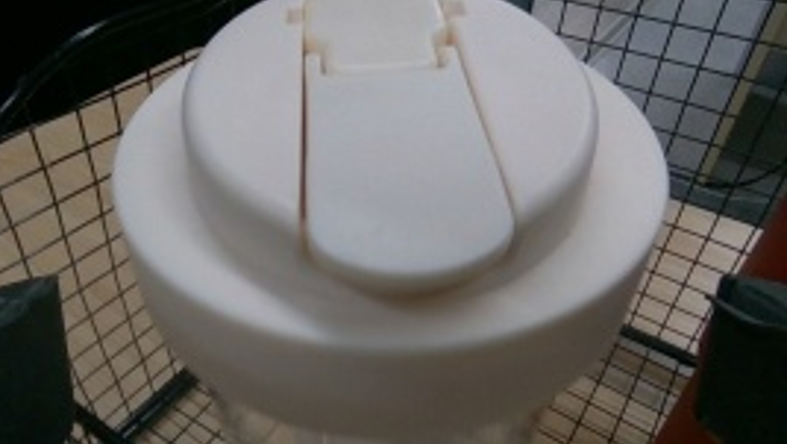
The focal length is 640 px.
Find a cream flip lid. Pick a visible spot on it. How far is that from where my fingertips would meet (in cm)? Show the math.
Where the fingertips would meet: at (378, 292), depth ≈ 11.2 cm
Cream flip lid: at (389, 169), depth ≈ 7.8 cm
Ahead = object depth - fingertip depth = 7.8 - 11.2 = -3.4 cm
Right of the fingertips ≈ -0.1 cm
Down from the fingertips ≈ -1.7 cm
Distance = √(ahead² + right² + down²) = √((-3.4)² + (-0.1)² + (-1.7)²) = 3.8 cm
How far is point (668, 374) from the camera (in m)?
0.277
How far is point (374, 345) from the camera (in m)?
0.072
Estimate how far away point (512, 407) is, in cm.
8.2
